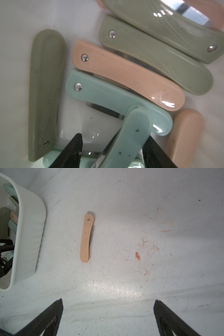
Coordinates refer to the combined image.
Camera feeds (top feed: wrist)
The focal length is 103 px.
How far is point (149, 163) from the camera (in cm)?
7.7
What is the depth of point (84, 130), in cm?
9.7
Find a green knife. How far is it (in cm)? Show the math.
Position in the image: (46, 90)
Endpoints: (39, 158), (50, 29)
Size in pixels = √((50 − 39)² + (158 − 29)²) = 129 px
Real size ≈ 9.8 cm
Depth = focal length × real size / size in pixels = 103 × 9.8 / 129 = 7.8 cm
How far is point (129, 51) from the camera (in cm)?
7.6
